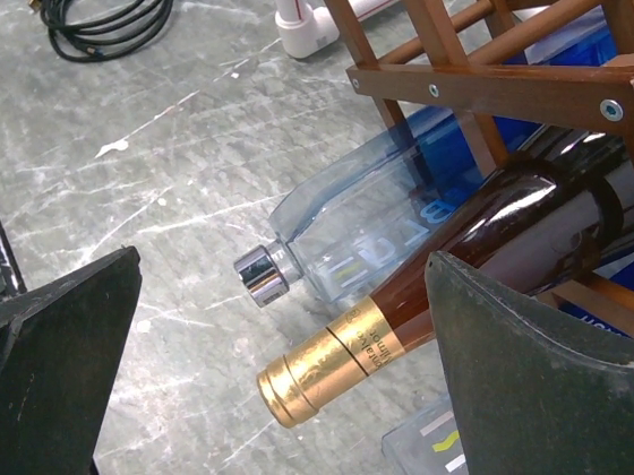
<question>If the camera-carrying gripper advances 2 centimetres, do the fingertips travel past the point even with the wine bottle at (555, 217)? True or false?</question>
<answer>false</answer>
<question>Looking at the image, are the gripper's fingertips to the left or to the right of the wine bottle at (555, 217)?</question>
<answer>left</answer>
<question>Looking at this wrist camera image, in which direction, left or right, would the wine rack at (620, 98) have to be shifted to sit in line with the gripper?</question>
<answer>left</answer>
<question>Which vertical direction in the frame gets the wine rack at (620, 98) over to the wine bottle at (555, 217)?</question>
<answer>down</answer>
